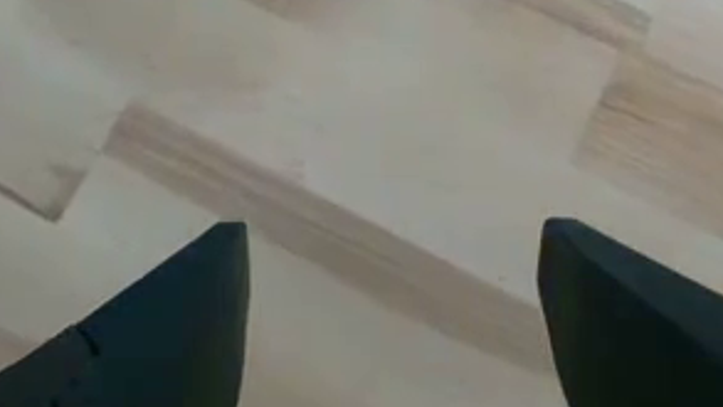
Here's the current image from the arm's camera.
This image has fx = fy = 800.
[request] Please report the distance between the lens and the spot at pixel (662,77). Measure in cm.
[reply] 25.8
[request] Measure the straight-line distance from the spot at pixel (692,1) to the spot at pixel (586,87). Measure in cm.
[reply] 4.7
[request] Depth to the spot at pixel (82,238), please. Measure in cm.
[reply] 24.6
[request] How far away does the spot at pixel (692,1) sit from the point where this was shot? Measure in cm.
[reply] 26.0
